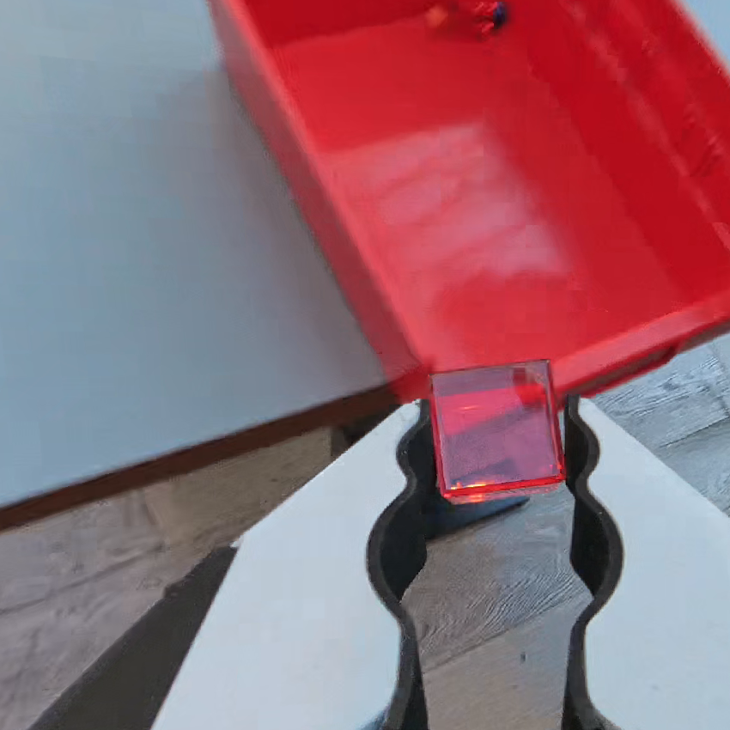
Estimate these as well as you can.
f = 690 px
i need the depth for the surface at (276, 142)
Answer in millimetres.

~390 millimetres

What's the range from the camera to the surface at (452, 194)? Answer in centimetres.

~42.5 centimetres

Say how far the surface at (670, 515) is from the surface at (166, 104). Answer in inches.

~16.3 inches

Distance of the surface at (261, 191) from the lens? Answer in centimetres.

~42.0 centimetres

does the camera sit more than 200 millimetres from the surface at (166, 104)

yes

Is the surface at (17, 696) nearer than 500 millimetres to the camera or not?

no

